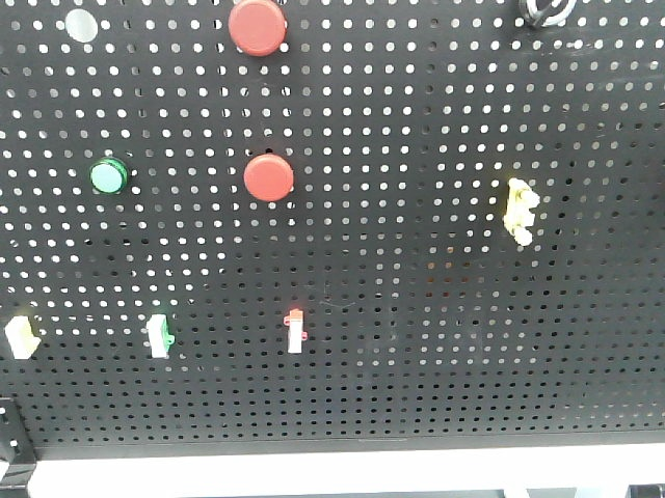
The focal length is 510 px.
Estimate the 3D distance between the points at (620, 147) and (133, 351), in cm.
47.8
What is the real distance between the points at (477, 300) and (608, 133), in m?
0.181
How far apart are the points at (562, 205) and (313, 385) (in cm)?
29.3
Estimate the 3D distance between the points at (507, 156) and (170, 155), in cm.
27.6
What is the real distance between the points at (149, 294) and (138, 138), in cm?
14.4
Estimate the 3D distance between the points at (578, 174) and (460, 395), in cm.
25.3
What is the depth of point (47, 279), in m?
0.458
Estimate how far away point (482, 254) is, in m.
0.463
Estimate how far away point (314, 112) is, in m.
0.402
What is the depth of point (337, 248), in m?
0.456
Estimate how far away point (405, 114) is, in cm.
40.5
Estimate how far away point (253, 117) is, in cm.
40.0
